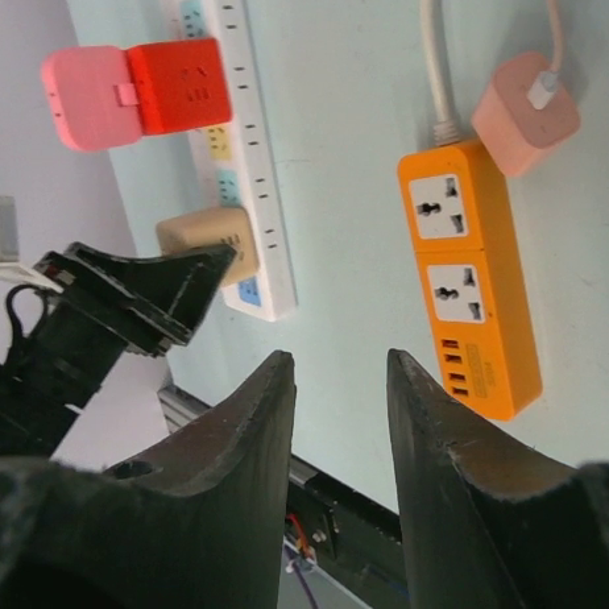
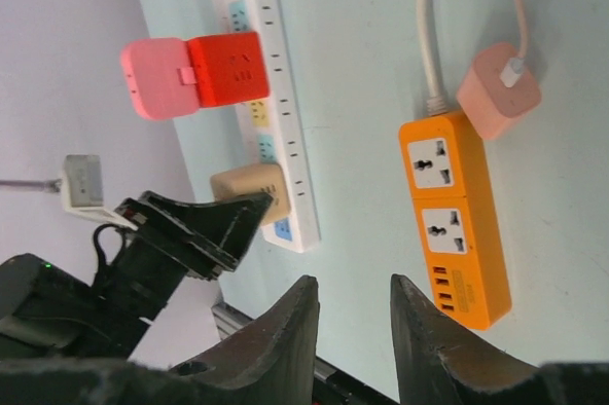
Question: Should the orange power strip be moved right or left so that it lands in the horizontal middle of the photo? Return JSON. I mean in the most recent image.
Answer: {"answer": "left"}

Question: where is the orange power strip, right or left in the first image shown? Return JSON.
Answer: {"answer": "right"}

